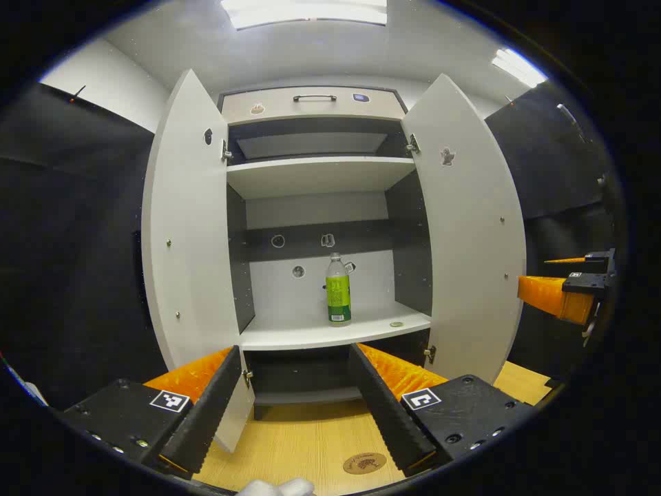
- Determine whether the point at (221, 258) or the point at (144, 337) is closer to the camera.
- The point at (221, 258) is the nearer one.
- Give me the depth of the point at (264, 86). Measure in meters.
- Approximately 0.436 metres.
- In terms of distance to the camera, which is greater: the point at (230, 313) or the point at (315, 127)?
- The point at (315, 127) is farther.
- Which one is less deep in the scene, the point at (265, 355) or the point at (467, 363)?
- Pretty sure it's the point at (467, 363).
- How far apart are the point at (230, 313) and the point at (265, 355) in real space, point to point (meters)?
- My estimate is 0.381 metres.
